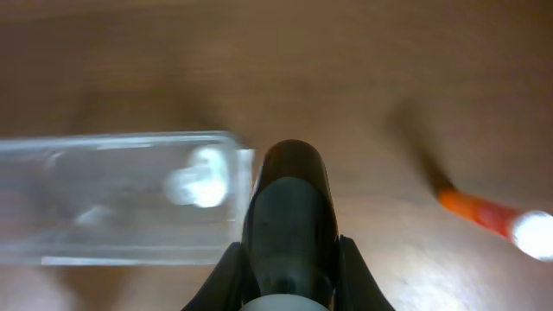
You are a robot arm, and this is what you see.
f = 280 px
Q1. Under 2 inches from the camera, point (325,257)?
A1. nope

Q2. Which one is deeper in the image, point (486,218) or point (251,233)?
A2. point (486,218)

Q3. What's the straight distance from point (251,233) over to point (486,218)? Roughly is fine.
A3. approx. 11 inches

Q4. Depth of point (401,41) from the viewer? Roughly is fine.
A4. approx. 13 inches

